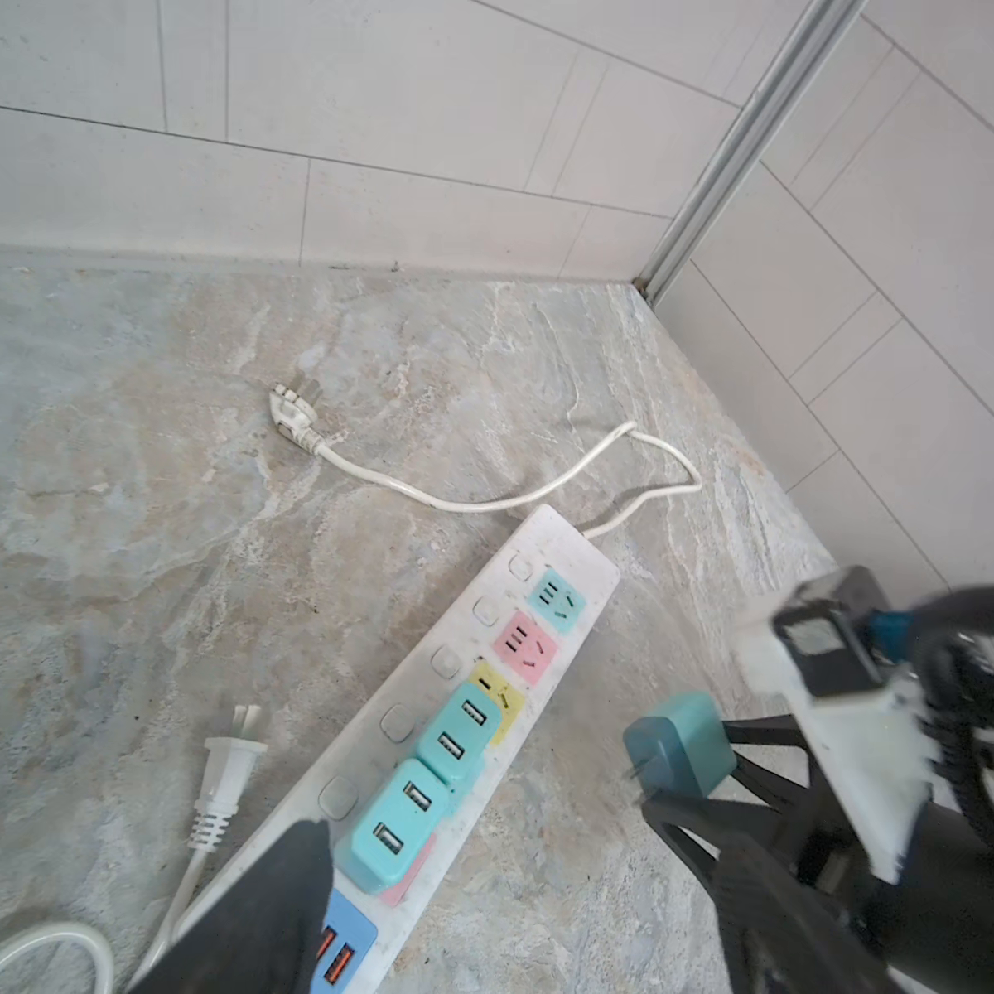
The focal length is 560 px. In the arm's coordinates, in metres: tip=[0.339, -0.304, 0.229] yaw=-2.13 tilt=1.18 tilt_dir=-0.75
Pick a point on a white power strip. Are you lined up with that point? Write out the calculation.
White power strip: pixel (552, 536)
Where the gripper would land, going straight down: (326, 933)
Offset right in the picture ≈ 0.100 m
Offset up in the picture ≈ 0.213 m
Picture right, in the arm's axes = (cos(yaw), sin(yaw)) = (cos(-2.13), sin(-2.13)) = (-0.531, -0.848)
Picture up, in the arm's axes = (-sin(yaw), cos(yaw)) = (0.848, -0.531)
Move = offset right * picture right + offset up * picture up = 0.100 * (-0.531, -0.848) + 0.213 * (0.848, -0.531) = (0.128, -0.198) m
Goal = tip + move = (0.339, -0.304) + (0.128, -0.198) = (0.467, -0.502) m
Distance to move = sqrt(0.128^2 + (-0.198)^2) = 0.236 m
Lined up (within 0.02 m)? 0.236 >= 0.02, so no
